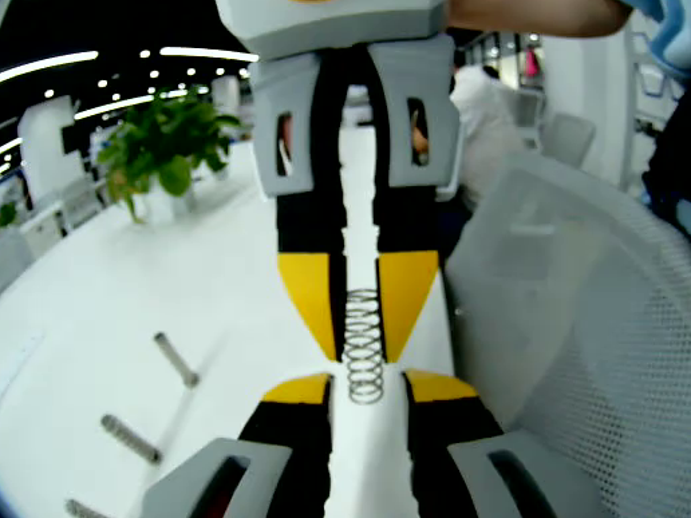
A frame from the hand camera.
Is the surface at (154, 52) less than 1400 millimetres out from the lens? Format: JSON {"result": false}
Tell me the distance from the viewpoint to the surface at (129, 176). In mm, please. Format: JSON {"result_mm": 459}
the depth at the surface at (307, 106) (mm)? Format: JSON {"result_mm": 95}
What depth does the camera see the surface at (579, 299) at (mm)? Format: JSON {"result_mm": 137}
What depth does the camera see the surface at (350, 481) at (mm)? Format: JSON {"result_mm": 137}
